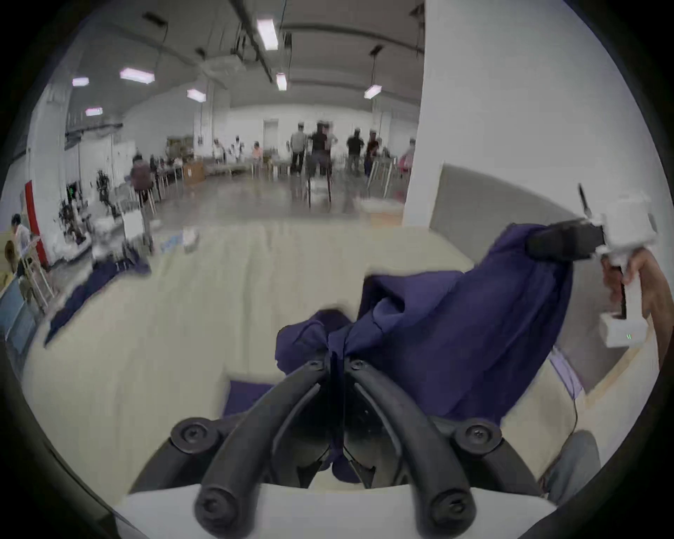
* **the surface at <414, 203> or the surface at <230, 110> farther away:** The surface at <230, 110>.
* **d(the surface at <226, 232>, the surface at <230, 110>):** 745 cm.
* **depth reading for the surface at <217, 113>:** 471 cm.
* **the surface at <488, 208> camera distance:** 64 cm.
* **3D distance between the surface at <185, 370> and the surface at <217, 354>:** 8 cm.
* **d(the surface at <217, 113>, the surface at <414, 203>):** 773 cm.
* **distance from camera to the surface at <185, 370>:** 28 cm.
